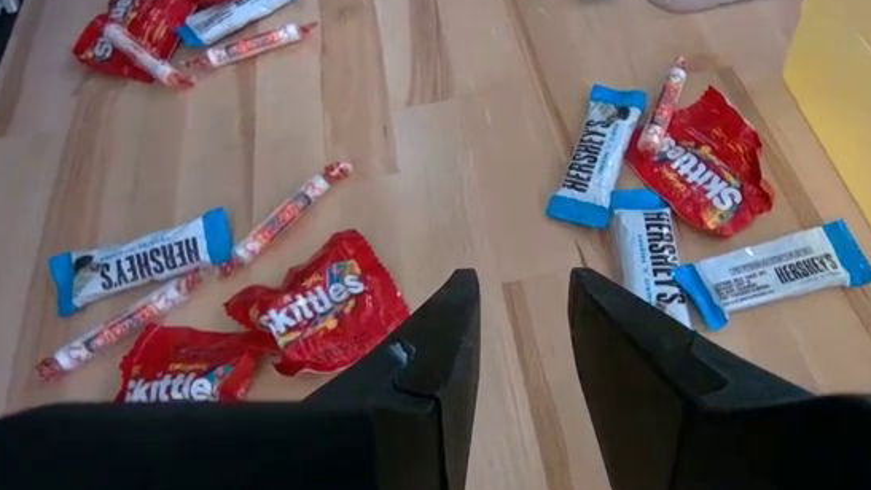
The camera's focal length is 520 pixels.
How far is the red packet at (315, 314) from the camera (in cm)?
24.4
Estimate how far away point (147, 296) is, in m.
0.27
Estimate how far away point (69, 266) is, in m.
0.27
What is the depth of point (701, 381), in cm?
6.2
